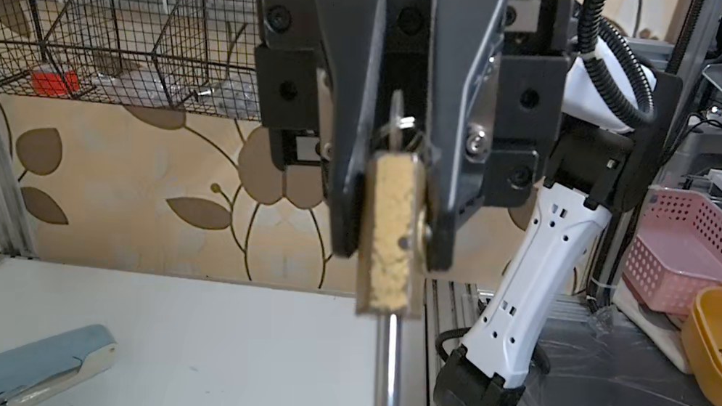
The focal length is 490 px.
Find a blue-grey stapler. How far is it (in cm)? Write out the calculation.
Location: (31, 372)
Endpoints: (28, 344), (51, 395)
Size in the image = sqrt((51 - 28)^2 + (395 - 344)^2) = 56 px
Actual size: about 6.7 cm
Distance from the camera = focal length * actual size / size in the image = 490 * 6.7 / 56 = 58.6 cm
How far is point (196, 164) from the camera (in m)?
0.79
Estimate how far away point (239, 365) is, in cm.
66.5
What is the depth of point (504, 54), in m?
0.16
